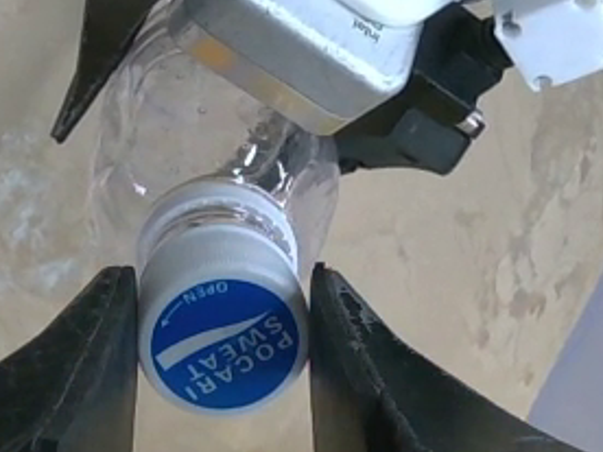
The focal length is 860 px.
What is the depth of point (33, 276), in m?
0.466
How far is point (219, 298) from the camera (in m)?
0.133
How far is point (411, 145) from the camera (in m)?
0.225
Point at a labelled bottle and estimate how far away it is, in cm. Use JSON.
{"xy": [210, 186], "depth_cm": 15.6}
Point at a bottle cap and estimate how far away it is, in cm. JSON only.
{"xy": [221, 295], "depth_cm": 13.4}
